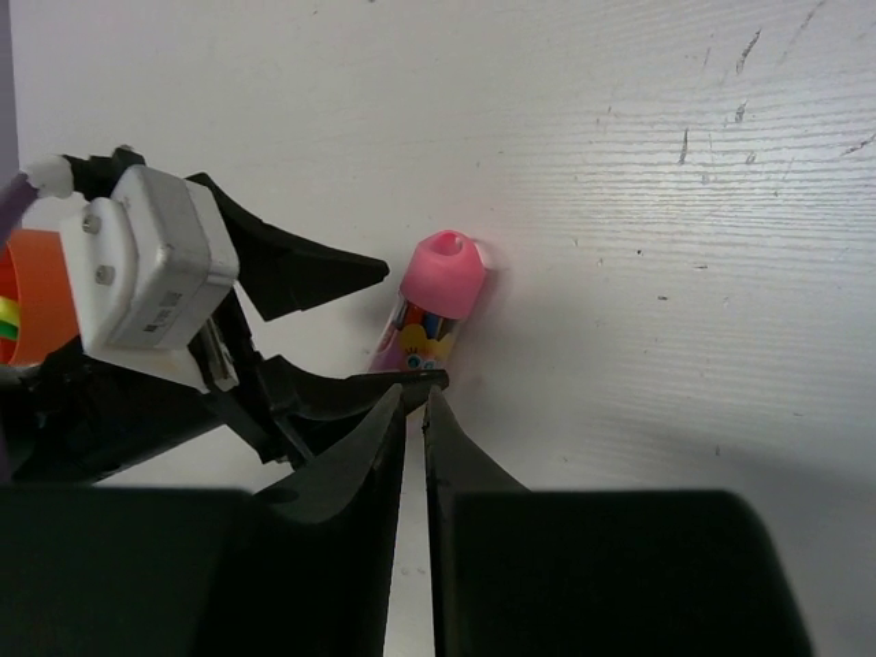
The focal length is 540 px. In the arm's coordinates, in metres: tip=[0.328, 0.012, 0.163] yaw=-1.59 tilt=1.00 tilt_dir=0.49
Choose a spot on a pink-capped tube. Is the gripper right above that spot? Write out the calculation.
Pink-capped tube: pixel (442, 281)
Spot straight below the gripper: (607, 356)
Error right in the picture ≈ -0.076 m
Error up in the picture ≈ 0.038 m
Picture right, in the arm's axes = (cos(yaw), sin(yaw)) = (cos(-1.59), sin(-1.59)) = (-0.019, -1.000)
Picture up, in the arm's axes = (-sin(yaw), cos(yaw)) = (1.000, -0.019)
Move = error right * picture right + error up * picture up = -0.076 * (-0.019, -1.000) + 0.038 * (1.000, -0.019) = (0.039, 0.075) m
Target = tip + move = (0.328, 0.012) + (0.039, 0.075) = (0.367, 0.087) m
Distance to move = sqrt(0.039^2 + 0.075^2) = 0.085 m
Lined up (within 0.02 m)? 0.085 >= 0.02, so no
